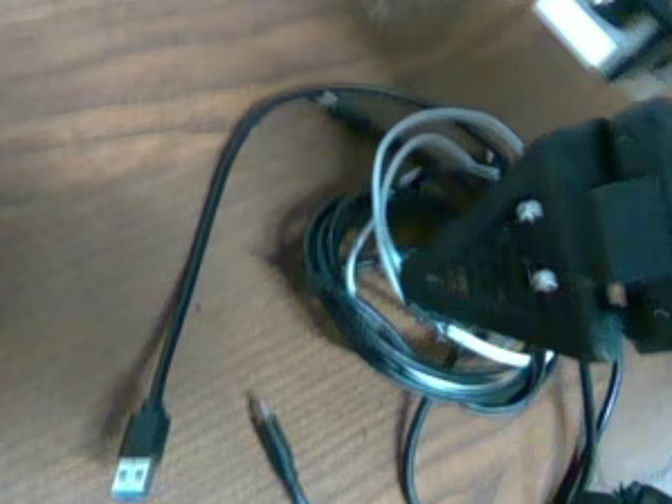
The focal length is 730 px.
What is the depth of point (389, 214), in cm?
31.7
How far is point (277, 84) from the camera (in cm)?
33.9
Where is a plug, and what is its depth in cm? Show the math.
Location: (147, 433)
Edge pixels: (131, 500), (152, 403)
Apparent size = √((152 − 131)² + (500 − 403)²) = 99 px
True size ≈ 3.3 cm
Depth = focal length × true size ÷ apparent size = 730 × 3.3 ÷ 99 = 24.3 cm
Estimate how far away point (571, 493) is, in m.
0.32
